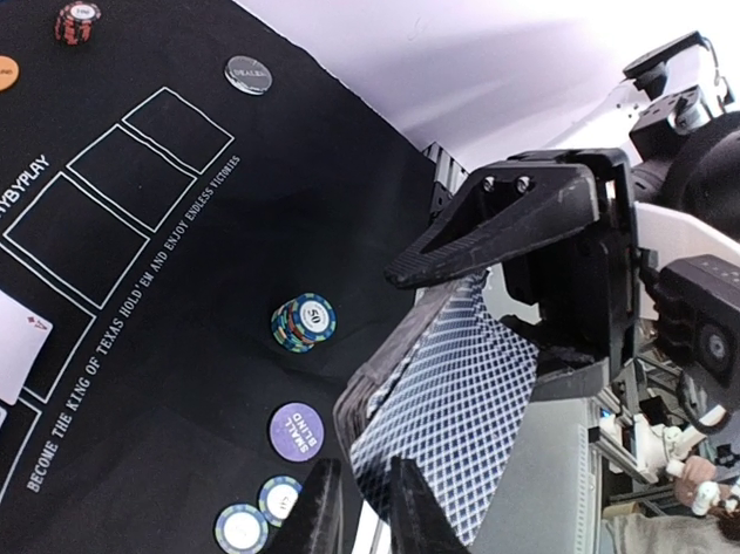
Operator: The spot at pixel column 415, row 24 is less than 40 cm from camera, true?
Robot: No.
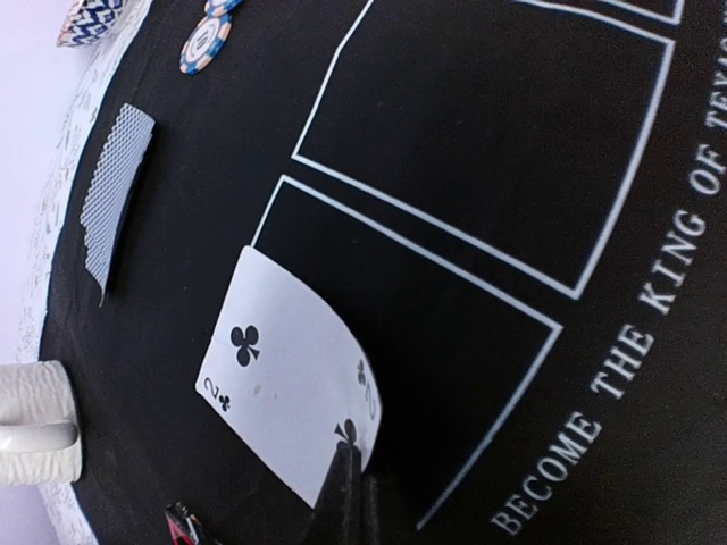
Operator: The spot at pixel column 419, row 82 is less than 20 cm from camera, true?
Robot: Yes.
